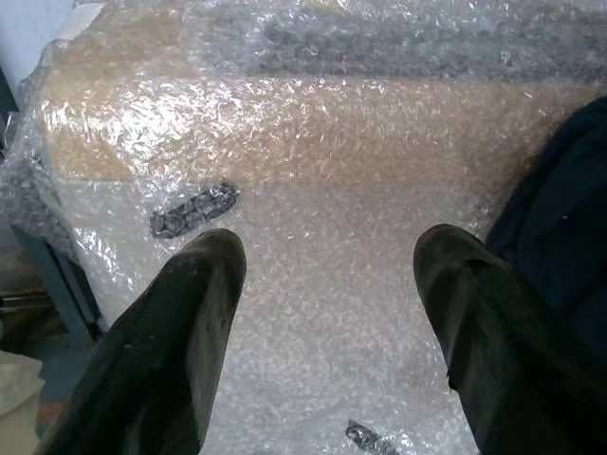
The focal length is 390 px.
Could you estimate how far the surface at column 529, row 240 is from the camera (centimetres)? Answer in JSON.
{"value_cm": 21.7}
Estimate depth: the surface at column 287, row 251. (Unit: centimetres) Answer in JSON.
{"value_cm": 23.2}
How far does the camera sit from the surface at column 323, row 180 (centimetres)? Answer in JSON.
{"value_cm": 21.2}
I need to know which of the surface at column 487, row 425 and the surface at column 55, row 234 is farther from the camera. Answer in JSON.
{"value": "surface at column 55, row 234"}
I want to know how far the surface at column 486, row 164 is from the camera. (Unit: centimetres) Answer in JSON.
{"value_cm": 20.8}
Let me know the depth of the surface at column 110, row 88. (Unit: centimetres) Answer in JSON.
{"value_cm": 19.1}
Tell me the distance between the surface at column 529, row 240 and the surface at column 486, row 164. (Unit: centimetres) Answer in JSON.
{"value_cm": 5.2}
